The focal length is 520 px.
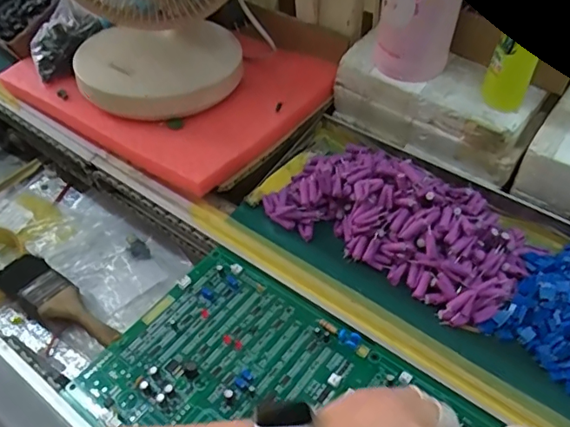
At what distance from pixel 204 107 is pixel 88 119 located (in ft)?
0.435

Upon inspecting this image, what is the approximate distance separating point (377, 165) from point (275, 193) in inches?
4.18

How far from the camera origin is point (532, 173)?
0.532m

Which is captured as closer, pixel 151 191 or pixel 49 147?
pixel 151 191

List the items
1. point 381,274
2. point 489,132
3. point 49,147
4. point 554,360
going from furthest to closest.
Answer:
point 49,147 → point 489,132 → point 381,274 → point 554,360

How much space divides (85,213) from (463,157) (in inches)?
17.99

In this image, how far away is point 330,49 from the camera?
0.636 metres

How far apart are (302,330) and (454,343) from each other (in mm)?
126

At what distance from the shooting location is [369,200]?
0.491 m

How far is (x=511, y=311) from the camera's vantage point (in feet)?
1.448

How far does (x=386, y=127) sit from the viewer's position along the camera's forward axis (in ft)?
2.017

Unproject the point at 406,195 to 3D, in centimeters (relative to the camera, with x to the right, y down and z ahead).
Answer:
(11.3, -1.7, 48.6)

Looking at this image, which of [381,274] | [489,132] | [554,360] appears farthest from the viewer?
[489,132]

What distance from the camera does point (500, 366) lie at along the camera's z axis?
41.6cm

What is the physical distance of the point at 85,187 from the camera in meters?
0.676

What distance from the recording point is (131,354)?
1.444 feet

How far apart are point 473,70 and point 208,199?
32.6cm

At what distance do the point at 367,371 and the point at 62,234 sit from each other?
402 mm

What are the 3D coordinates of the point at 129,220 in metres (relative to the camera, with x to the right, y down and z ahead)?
(-0.189, 0.008, 0.636)

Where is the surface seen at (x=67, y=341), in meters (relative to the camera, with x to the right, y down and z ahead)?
(-0.224, 0.132, 0.538)

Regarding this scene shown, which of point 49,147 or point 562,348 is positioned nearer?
point 562,348

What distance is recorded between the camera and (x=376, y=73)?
588 millimetres
